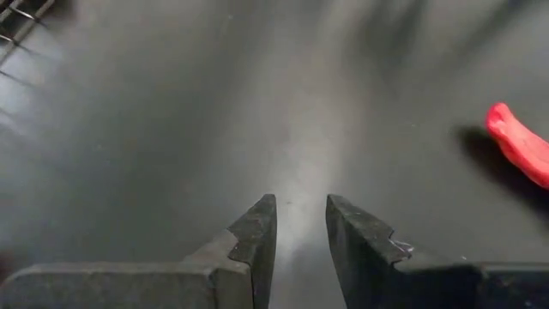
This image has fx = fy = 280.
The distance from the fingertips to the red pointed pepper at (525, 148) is 10 inches.
